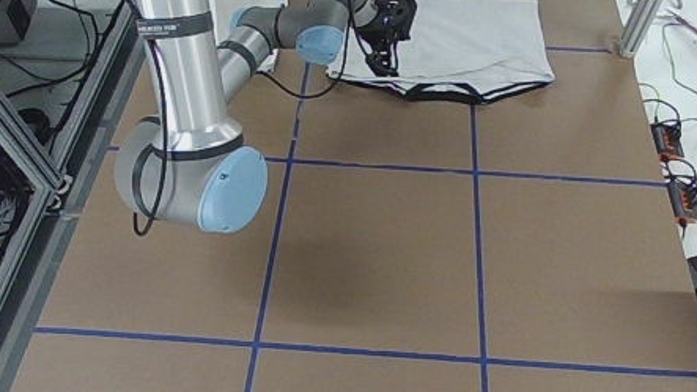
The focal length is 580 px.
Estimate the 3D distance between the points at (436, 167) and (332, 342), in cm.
43.7
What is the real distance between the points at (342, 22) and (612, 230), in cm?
66.7
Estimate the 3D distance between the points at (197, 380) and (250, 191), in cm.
40.8
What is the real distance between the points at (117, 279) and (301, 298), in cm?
35.1
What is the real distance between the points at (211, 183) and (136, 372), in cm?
47.1
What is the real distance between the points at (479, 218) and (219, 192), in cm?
61.7
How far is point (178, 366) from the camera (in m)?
1.002
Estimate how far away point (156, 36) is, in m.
0.673
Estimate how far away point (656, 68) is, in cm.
156.5
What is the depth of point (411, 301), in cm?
106.7
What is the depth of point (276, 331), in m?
1.036
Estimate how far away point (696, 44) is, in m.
1.623
